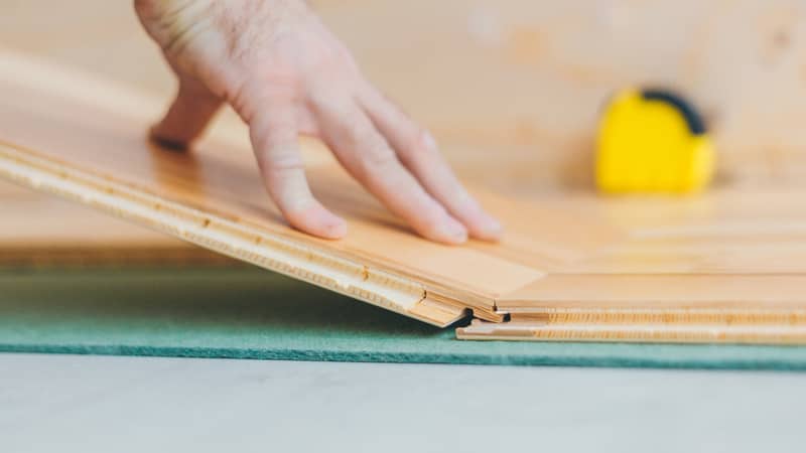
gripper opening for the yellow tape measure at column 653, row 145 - 70 millimeters.
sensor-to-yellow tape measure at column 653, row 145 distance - 827 millimeters.
